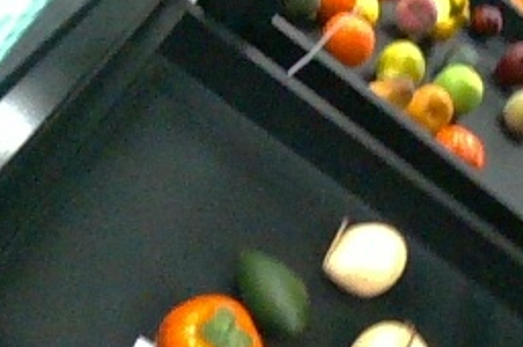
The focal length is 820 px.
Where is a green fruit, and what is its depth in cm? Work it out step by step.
Location: (276, 296)
Endpoints: (272, 258), (272, 333)
Apparent size = 333 - 258 = 75 px
Actual size ≈ 7.2 cm
Depth = focal length * actual size / apparent size = 820 * 7.2 / 75 = 78.7 cm
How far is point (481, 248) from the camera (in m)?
1.029
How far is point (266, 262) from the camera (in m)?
0.776
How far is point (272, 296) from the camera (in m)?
0.755
